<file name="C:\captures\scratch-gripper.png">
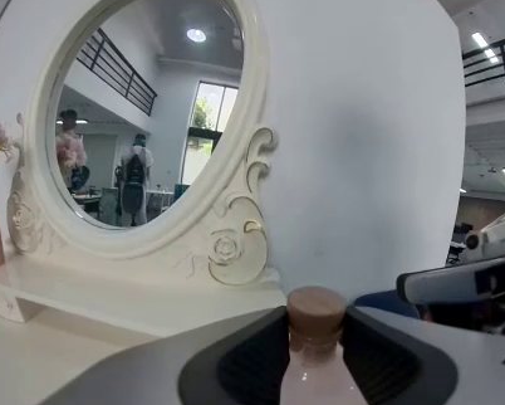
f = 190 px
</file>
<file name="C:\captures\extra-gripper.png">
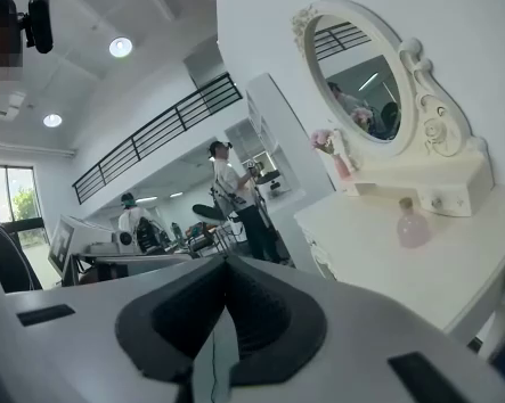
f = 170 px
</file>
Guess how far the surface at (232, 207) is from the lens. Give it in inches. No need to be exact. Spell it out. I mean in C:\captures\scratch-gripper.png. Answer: Fourteen inches
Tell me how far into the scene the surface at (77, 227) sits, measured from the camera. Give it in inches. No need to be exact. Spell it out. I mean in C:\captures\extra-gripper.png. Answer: Five inches
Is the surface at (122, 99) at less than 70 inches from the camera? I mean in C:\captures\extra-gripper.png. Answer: No
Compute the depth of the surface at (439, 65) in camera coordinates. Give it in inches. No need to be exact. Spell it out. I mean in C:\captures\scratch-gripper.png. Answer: Fifteen inches
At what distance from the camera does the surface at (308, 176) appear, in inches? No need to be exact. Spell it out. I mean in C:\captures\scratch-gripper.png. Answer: Sixteen inches
